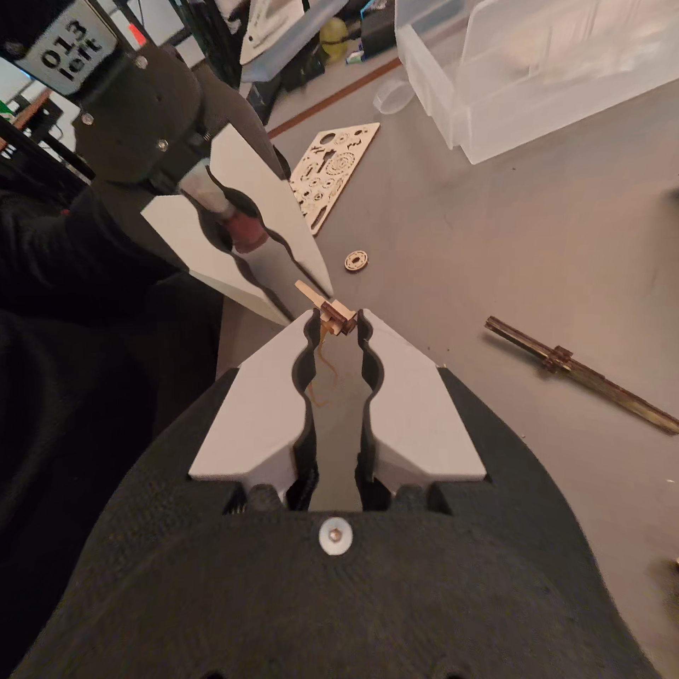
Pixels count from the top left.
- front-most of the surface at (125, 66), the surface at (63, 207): surface at (125, 66)
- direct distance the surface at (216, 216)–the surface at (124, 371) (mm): 189
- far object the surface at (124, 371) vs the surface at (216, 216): surface at (124, 371)
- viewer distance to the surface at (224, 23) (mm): 1456
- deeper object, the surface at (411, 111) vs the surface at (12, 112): surface at (12, 112)
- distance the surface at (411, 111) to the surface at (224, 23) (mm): 1895
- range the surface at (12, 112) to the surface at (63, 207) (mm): 996
